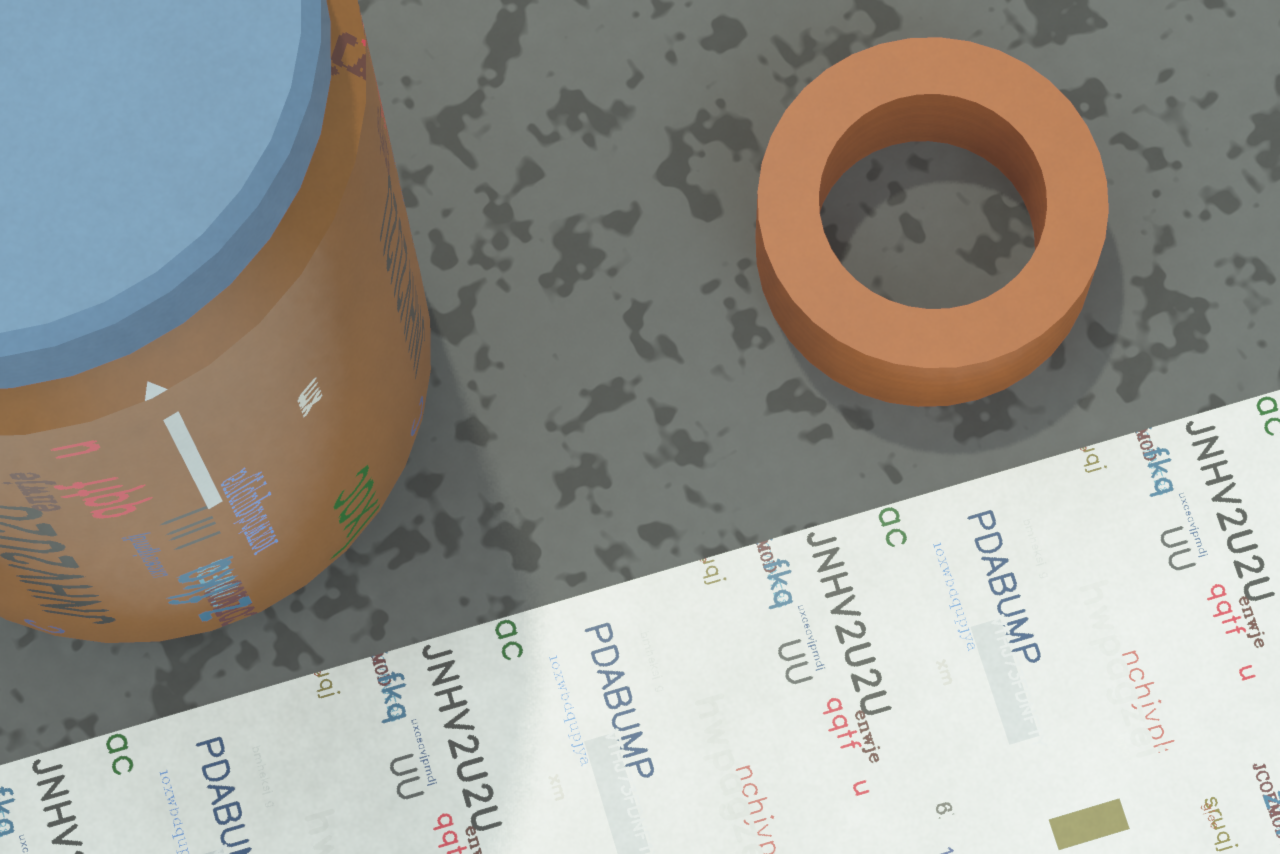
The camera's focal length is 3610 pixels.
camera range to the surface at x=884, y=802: 50.2 centimetres.
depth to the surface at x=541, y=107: 53.1 centimetres.
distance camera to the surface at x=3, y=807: 50.3 centimetres.
